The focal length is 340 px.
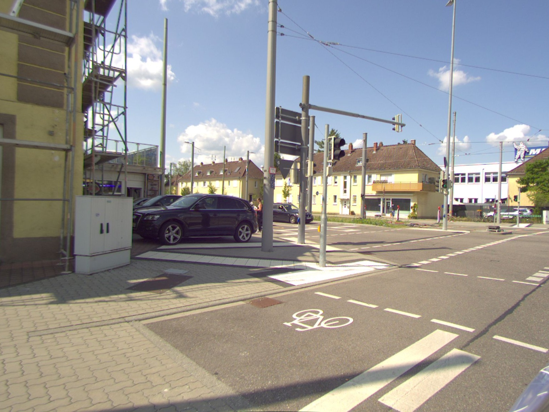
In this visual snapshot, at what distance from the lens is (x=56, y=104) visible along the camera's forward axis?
731 centimetres

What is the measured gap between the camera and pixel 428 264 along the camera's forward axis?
30.3 feet

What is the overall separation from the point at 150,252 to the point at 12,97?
4374mm

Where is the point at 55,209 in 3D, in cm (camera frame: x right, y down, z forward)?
(-468, 6, 733)

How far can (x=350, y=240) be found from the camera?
48.4 ft

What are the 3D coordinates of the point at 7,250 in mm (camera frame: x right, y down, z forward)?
(-5312, 847, 6842)

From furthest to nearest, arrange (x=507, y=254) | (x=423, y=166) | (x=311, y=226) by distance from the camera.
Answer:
1. (x=423, y=166)
2. (x=311, y=226)
3. (x=507, y=254)

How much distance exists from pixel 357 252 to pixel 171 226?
6116mm

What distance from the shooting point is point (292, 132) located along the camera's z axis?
1333 centimetres

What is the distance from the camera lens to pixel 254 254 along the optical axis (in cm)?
959

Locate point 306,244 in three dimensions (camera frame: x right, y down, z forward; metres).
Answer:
(1.21, 1.38, 12.69)

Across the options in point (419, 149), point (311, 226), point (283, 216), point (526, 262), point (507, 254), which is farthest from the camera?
point (419, 149)

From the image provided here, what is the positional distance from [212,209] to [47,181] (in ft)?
16.5

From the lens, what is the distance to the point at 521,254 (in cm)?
1092

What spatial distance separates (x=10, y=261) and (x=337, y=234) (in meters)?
13.6

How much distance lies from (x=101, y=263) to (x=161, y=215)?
3747 millimetres

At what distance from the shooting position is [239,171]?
73.2 m

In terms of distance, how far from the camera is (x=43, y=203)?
719 cm

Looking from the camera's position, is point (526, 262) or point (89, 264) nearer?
point (89, 264)

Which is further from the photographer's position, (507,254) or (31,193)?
(507,254)

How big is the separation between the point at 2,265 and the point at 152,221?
4054 millimetres

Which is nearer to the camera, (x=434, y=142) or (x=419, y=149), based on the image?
(x=434, y=142)

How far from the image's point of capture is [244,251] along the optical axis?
1009 cm
